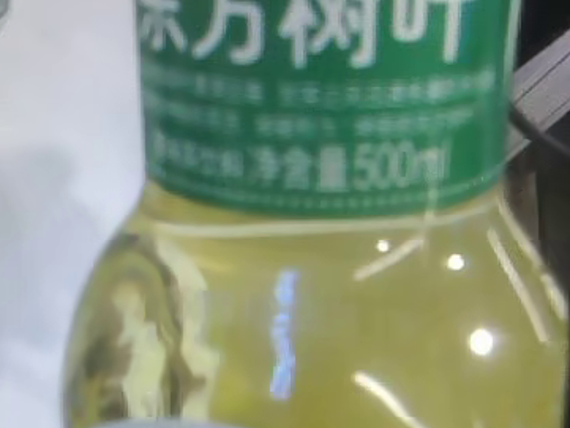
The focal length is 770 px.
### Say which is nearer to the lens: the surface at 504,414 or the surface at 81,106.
surface at 504,414

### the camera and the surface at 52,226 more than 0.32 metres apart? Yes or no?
Yes

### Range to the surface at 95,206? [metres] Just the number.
0.490

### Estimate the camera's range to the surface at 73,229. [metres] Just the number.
0.467

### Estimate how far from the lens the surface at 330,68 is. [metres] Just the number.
0.065

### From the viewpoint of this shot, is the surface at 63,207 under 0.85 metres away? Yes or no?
Yes

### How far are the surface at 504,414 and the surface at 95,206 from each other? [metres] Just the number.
0.440

